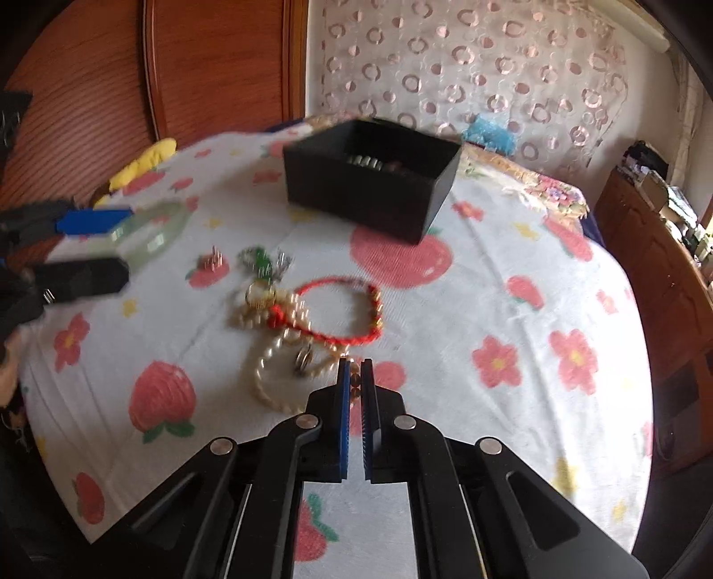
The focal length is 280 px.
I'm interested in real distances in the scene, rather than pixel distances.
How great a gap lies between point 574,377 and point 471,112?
204.6cm

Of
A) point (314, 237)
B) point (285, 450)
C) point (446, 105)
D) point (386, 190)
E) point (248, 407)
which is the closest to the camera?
point (285, 450)

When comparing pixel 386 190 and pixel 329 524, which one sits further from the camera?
pixel 386 190

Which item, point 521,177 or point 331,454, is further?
point 521,177

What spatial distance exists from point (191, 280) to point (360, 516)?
7.20 inches

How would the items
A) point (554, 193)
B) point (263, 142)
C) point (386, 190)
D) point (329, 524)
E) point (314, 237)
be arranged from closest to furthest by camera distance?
point (329, 524) < point (386, 190) < point (314, 237) < point (263, 142) < point (554, 193)

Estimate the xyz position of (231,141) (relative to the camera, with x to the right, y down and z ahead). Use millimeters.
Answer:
(-203, -260, 361)

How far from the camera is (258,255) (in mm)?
189

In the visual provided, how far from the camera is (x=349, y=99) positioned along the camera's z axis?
175.7 centimetres

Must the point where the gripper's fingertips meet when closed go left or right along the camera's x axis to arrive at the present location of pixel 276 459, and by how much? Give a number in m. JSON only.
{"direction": "left", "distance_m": 0.022}

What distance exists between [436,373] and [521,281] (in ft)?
0.382

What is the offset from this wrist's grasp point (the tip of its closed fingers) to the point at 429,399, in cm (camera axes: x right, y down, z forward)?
(3.7, 1.5, 0.4)

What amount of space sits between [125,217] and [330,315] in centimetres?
15.1

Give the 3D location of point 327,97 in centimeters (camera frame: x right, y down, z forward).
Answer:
(-23.0, -166.5, 180.1)

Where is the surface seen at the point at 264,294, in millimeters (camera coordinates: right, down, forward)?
(-58, -4, 168)

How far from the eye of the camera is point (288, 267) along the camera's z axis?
0.185 metres

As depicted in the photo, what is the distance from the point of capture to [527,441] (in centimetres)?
11.6

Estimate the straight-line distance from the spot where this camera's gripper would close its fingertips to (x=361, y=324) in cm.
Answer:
3.8

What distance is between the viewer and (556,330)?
0.535 feet

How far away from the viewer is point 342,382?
0.332 feet

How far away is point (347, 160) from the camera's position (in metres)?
0.178

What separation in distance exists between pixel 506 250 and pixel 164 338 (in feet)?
0.898

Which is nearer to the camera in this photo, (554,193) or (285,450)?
(285,450)

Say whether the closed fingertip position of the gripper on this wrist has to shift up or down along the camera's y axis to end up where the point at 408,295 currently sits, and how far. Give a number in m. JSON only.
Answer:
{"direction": "up", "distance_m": 0.040}

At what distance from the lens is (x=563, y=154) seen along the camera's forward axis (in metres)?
1.302

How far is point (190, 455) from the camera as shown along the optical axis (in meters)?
0.103

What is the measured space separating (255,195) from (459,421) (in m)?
0.257
